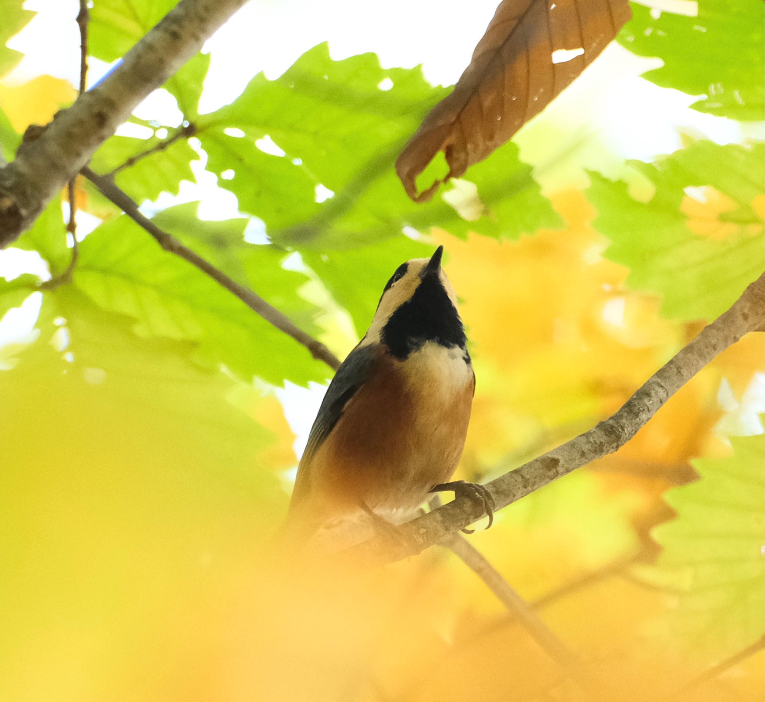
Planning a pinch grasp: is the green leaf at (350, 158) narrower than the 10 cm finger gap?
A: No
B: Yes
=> B: Yes
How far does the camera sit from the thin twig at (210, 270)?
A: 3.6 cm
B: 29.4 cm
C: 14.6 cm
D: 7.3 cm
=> B: 29.4 cm
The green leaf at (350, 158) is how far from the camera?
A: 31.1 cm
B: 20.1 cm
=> A: 31.1 cm
